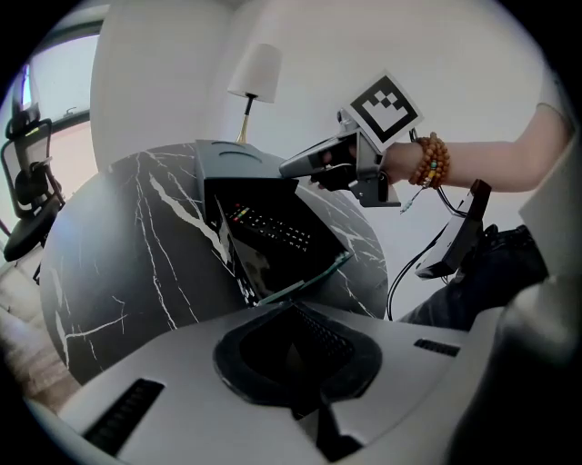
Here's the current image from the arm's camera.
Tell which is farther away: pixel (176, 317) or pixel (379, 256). pixel (379, 256)
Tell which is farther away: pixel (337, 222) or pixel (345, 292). pixel (337, 222)
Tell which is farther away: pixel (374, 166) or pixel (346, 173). pixel (346, 173)
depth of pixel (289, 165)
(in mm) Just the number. 189
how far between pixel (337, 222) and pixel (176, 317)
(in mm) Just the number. 328
